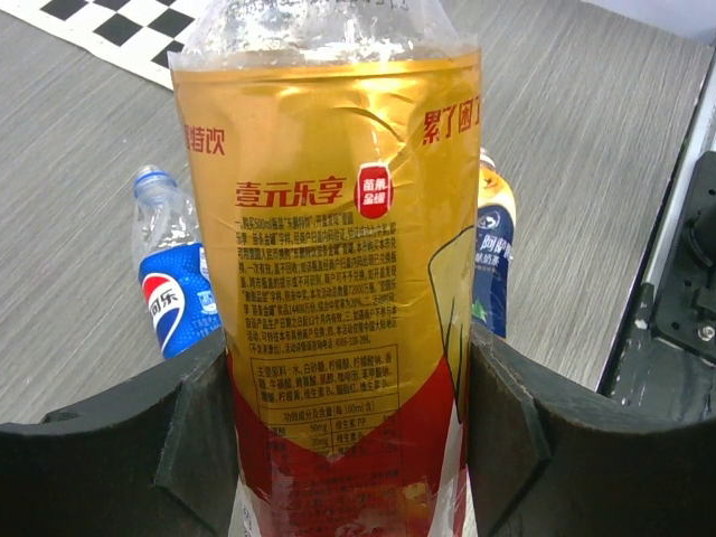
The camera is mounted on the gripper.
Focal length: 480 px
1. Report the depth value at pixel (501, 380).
95 mm
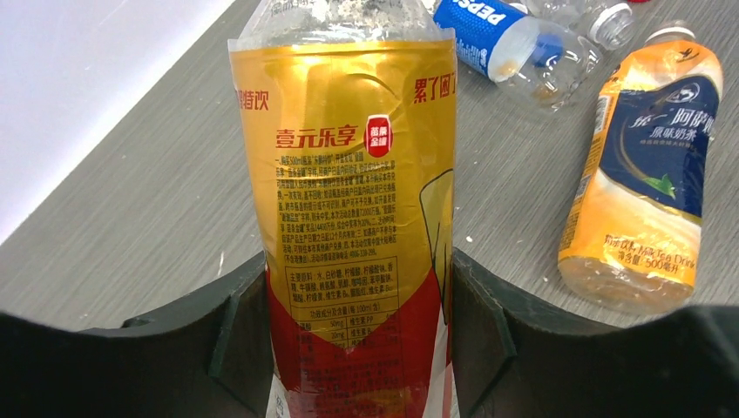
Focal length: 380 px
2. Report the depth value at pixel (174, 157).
467 mm
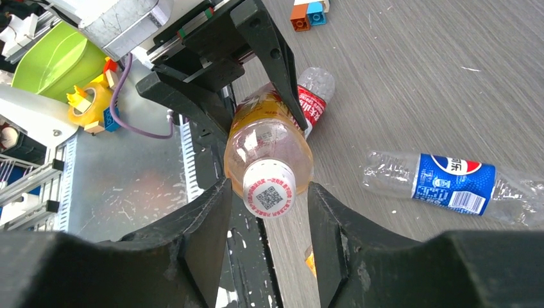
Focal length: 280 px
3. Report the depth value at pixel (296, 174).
173 mm
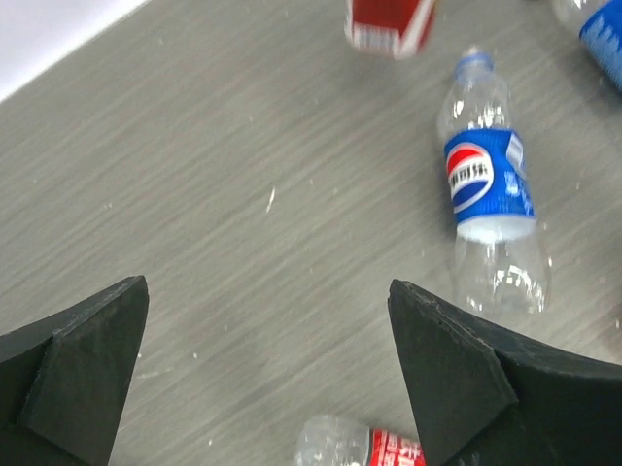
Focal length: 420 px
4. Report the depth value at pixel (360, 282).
368 mm
